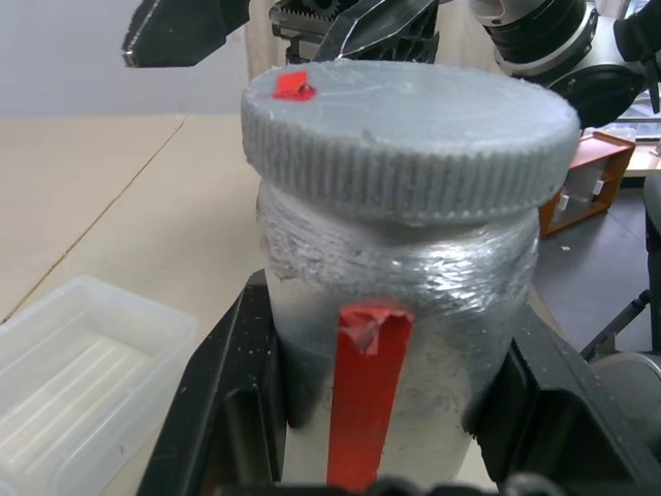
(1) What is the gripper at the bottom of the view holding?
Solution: A silver jar with a grey lid
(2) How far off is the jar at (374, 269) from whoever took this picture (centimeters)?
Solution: Somewhere near 5.5 centimeters.
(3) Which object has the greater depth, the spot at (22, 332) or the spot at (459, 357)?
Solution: The spot at (22, 332) is the more distant one.
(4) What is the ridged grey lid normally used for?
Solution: Closing a container
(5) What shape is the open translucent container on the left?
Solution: Rectangular
